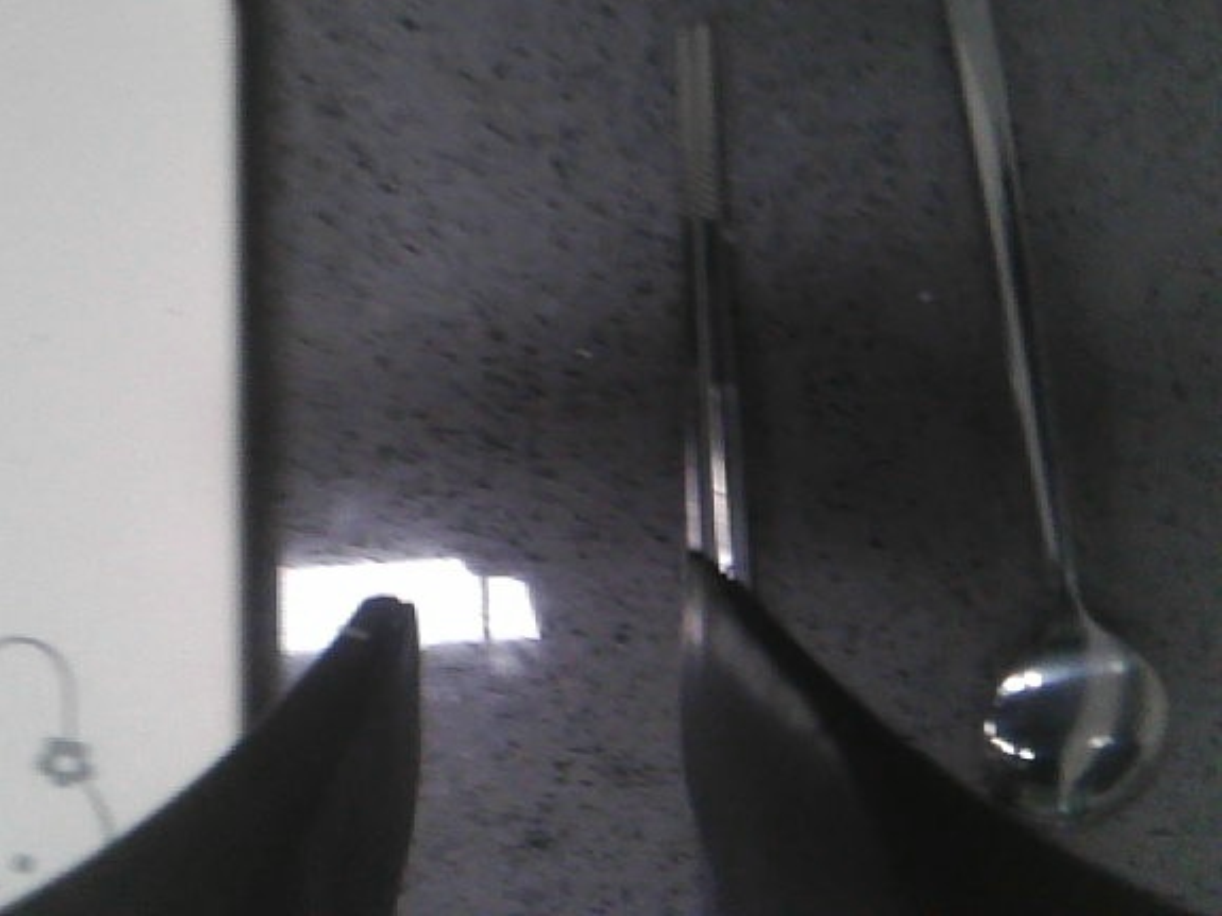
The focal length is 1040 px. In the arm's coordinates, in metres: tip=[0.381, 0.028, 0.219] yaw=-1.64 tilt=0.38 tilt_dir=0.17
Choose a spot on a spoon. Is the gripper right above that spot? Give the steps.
Spoon: at (1074, 730)
Going straight down, the gripper lands at: (605, 540)
Error right in the image: about 0.093 m
Error up in the image: about -0.041 m
Image right, in the arm's axes = (cos(yaw), sin(yaw)) = (cos(-1.64), sin(-1.64)) = (-0.069, -0.998)
Image up, in the arm's axes = (-sin(yaw), cos(yaw)) = (0.998, -0.069)
Move = error right * image right + error up * image up = 0.093 * (-0.069, -0.998) + (-0.041) * (0.998, -0.069) = (-0.047, -0.090) m
Target = tip + move = (0.381, 0.028) + (-0.047, -0.090) = (0.334, -0.062) m
Distance to move = sqrt((-0.047)^2 + (-0.090)^2) = 0.102 m
Lined up (within 0.02 m)? 0.102 >= 0.02, so no
